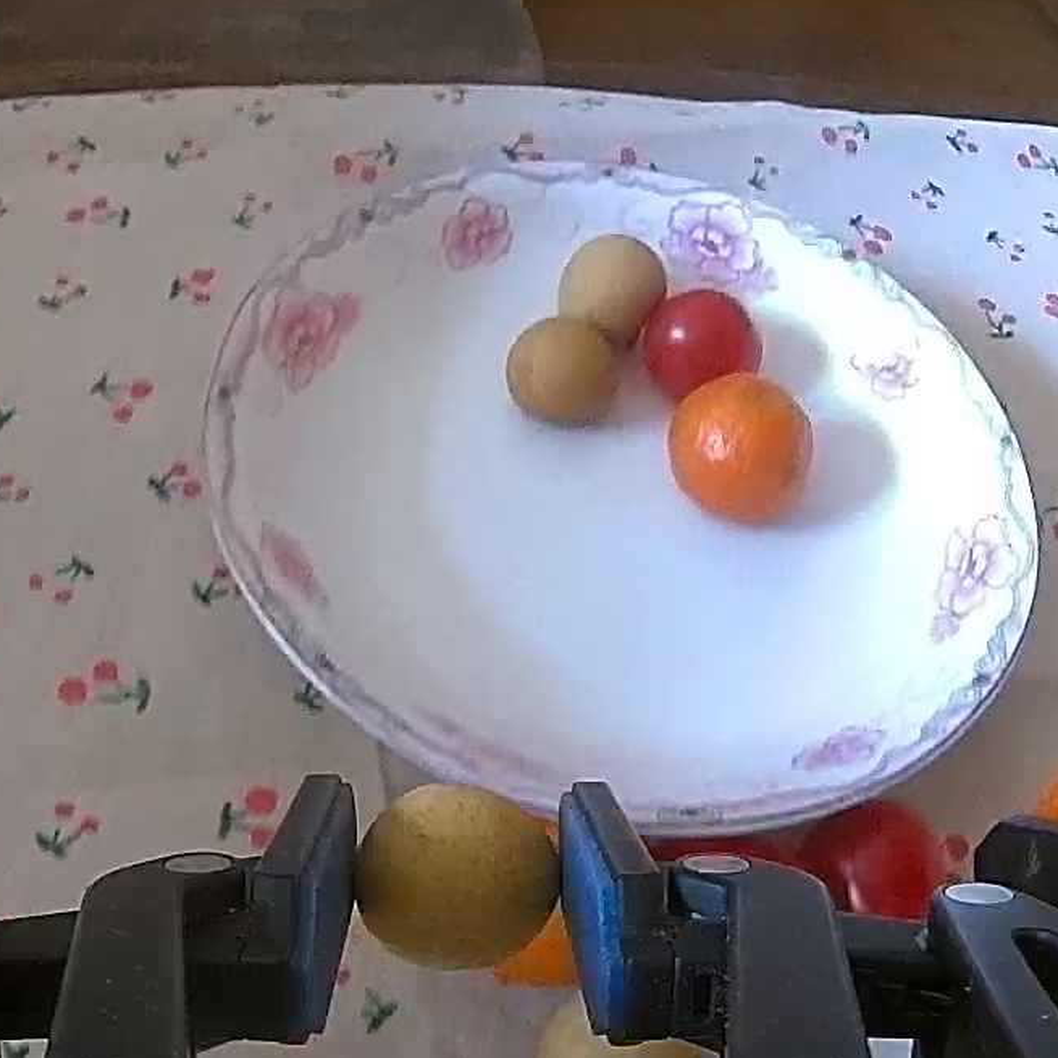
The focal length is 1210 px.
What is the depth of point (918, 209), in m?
0.37
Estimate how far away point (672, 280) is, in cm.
31.3
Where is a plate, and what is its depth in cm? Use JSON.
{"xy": [509, 595], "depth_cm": 25.8}
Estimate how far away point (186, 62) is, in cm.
36.9
